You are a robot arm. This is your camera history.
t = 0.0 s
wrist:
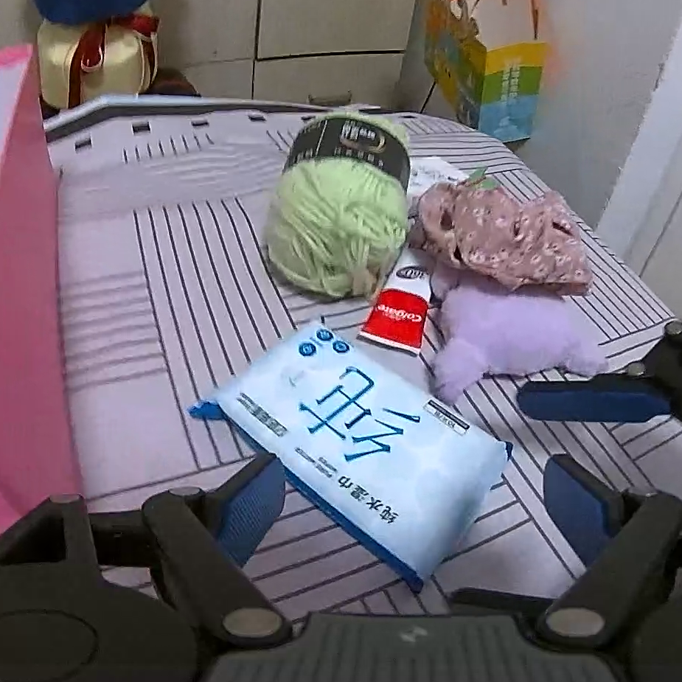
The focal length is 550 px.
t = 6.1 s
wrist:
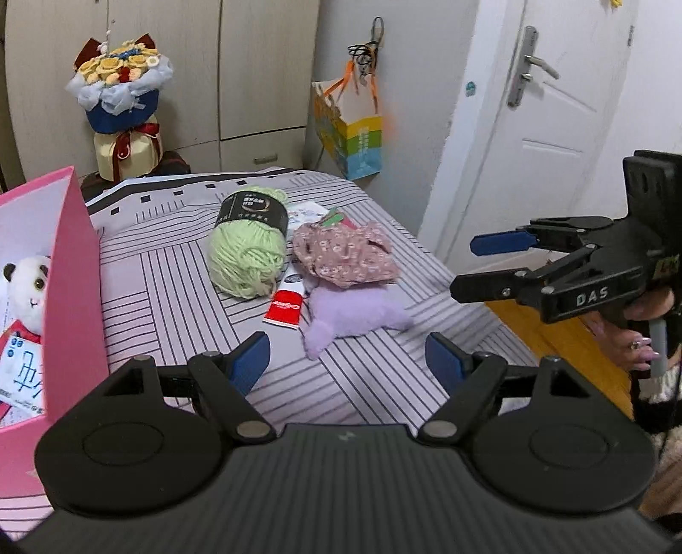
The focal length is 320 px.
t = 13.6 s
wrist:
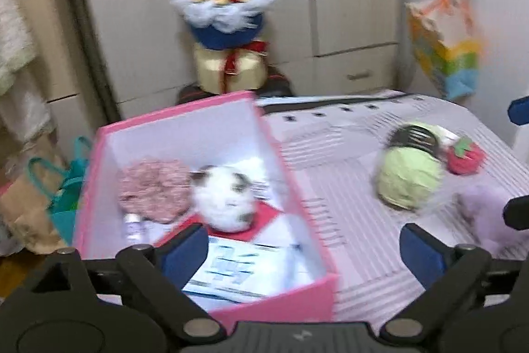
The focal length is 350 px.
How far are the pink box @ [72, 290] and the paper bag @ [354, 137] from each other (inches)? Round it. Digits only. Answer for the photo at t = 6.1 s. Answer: 27
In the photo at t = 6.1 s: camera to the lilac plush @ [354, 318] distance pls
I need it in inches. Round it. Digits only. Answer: 11
